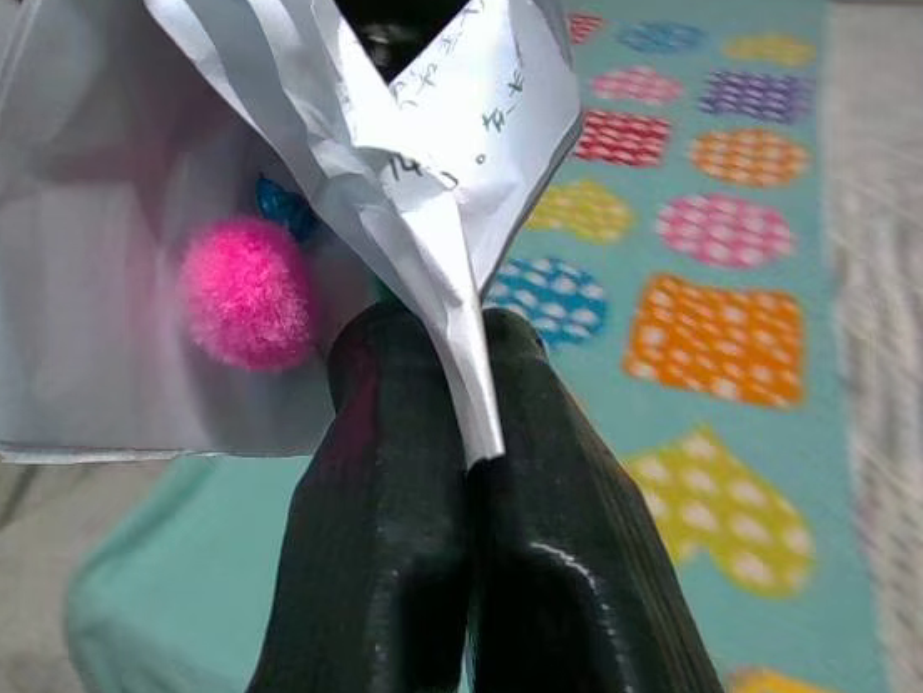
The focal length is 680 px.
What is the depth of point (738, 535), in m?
0.429
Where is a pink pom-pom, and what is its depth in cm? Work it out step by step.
Location: (247, 294)
Opposite edges: (233, 221), (262, 369)
Size in the image = sqrt((262 - 233)^2 + (369 - 221)^2) = 151 px
Physical size: about 2.2 cm
Distance from the camera = focal length * physical size / size in the image = 680 * 2.2 / 151 = 9.9 cm
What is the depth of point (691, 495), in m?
0.453
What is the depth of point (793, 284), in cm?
60.4
